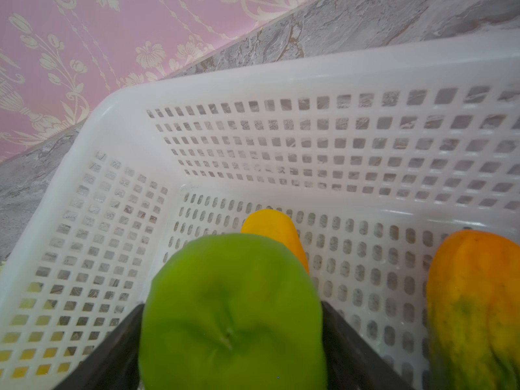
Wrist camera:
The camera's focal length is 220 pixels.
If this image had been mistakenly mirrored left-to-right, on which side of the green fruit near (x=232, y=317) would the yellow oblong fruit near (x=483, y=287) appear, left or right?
Left.
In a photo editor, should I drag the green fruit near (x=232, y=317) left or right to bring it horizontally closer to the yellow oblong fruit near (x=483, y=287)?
Right.
